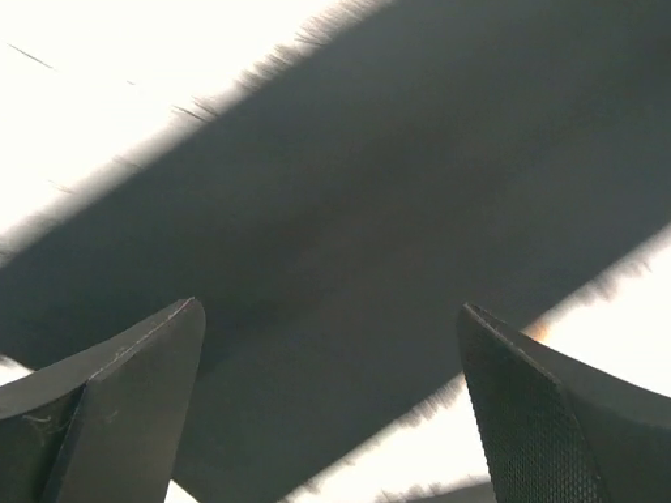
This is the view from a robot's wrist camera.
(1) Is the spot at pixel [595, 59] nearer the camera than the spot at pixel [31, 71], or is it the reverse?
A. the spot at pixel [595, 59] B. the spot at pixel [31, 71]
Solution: B.
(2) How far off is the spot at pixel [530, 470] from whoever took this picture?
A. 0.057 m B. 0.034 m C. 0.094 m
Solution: C.
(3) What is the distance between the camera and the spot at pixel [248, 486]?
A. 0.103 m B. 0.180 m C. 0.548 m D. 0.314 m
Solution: D.
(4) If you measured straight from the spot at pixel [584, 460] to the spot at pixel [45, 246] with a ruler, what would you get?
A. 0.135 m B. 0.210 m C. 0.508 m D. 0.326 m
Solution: B.
